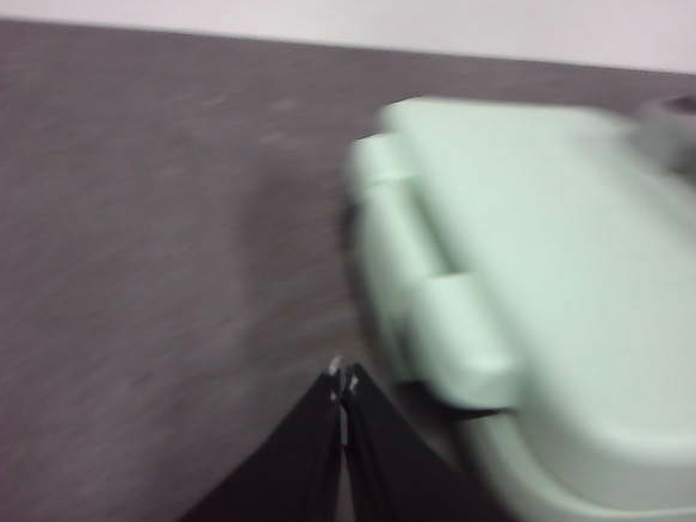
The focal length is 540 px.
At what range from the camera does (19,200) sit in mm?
345

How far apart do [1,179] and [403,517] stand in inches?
15.25

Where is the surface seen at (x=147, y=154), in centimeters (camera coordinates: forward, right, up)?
(41.3, -15.4, 8.2)

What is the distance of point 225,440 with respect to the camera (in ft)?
0.770

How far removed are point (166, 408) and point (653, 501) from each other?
0.193 m

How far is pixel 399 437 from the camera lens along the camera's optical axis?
0.087 m

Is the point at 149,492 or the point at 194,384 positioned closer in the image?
the point at 149,492

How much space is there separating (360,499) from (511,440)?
0.104 meters

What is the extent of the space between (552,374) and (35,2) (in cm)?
66.4

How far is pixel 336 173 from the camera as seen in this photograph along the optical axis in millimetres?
430

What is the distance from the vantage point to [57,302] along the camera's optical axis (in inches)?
11.13

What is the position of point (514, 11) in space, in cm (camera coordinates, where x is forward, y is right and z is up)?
(70.5, 21.6, 32.6)

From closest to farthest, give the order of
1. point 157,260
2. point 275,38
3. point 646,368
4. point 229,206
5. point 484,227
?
1. point 646,368
2. point 484,227
3. point 157,260
4. point 229,206
5. point 275,38

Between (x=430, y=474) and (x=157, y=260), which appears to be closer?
(x=430, y=474)

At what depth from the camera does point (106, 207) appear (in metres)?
0.353

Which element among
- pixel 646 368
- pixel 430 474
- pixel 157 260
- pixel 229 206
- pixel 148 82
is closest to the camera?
pixel 430 474

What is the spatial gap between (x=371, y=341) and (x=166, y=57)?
17.19 inches

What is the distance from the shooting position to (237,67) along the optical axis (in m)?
0.580

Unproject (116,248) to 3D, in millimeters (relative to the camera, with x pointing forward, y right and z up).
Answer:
(323, -138, 8)

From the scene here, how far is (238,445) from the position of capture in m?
0.234

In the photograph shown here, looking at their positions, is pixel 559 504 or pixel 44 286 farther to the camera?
pixel 44 286

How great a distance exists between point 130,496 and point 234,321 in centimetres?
10.1

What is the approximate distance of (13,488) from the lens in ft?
0.678
